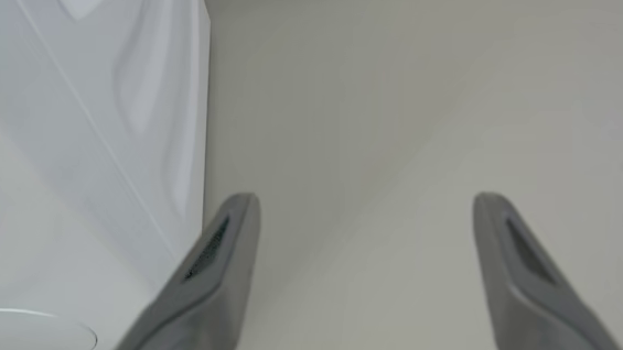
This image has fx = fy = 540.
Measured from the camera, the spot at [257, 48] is 746 mm away.
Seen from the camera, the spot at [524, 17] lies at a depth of 713 mm.
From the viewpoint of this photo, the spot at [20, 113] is 252 mm away.
